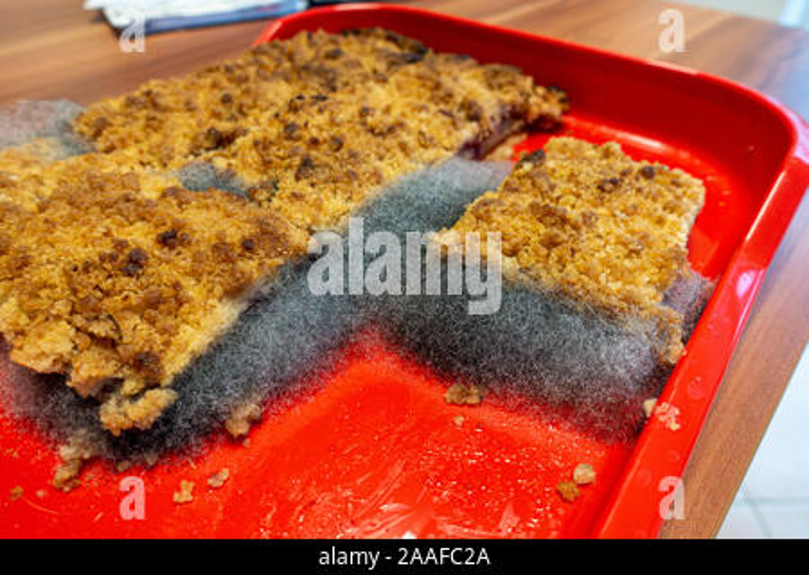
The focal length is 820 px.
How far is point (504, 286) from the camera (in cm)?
29.3
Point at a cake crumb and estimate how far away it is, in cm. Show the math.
Pixel: (74, 460)
Edges: (62, 489), (87, 432)
Size in pixels = sqrt((87 - 62)**2 + (489 - 432)**2) = 62 px
True size ~ 2.0 cm
Depth = focal length * true size / size in pixels = 820 * 2.0 / 62 = 26.5 cm
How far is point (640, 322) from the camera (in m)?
0.281
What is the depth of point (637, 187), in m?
0.331
